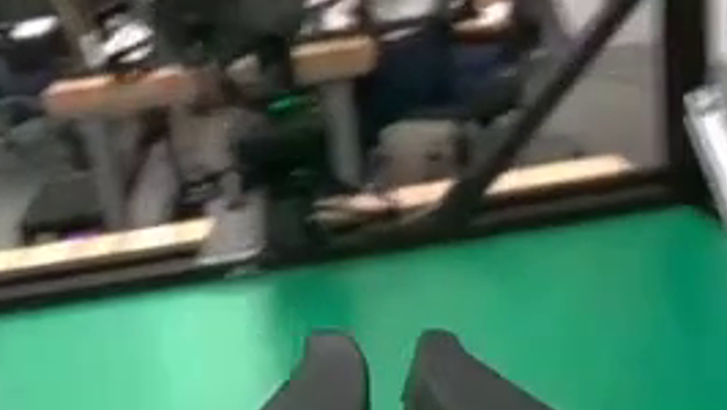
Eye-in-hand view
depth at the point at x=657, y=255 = 74 centimetres
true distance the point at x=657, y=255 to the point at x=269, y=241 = 34 centimetres
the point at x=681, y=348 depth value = 59 centimetres
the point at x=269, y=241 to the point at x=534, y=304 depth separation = 15 centimetres
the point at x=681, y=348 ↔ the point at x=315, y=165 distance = 35 centimetres
